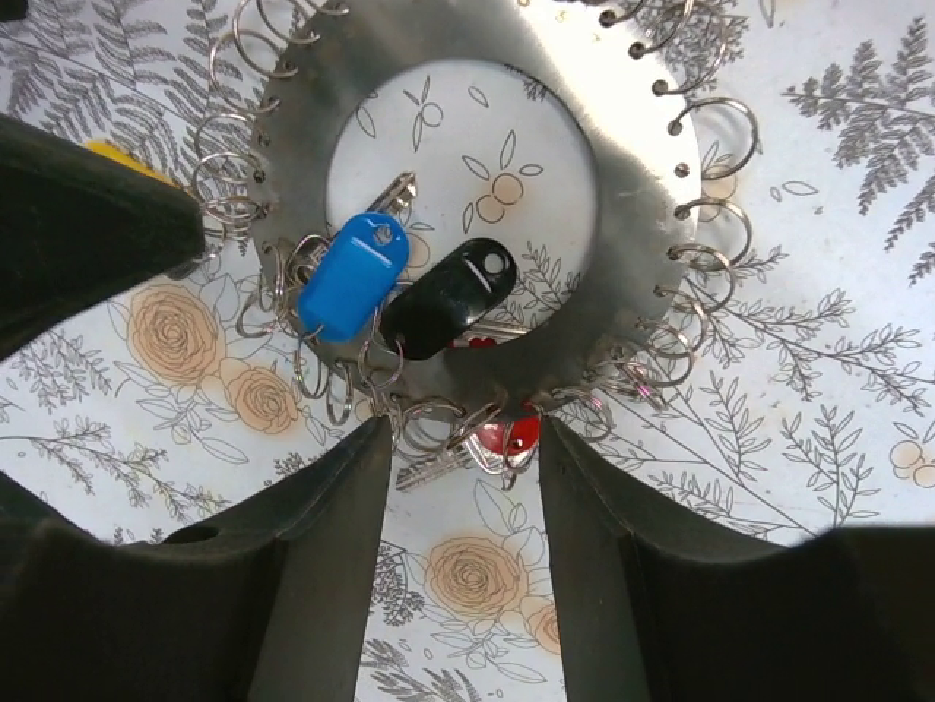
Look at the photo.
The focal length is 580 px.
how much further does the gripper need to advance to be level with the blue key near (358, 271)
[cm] roughly 5.4 cm
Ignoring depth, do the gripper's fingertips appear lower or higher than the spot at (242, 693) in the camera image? higher
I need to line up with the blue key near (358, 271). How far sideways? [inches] left: 1.3 in
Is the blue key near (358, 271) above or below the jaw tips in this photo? above
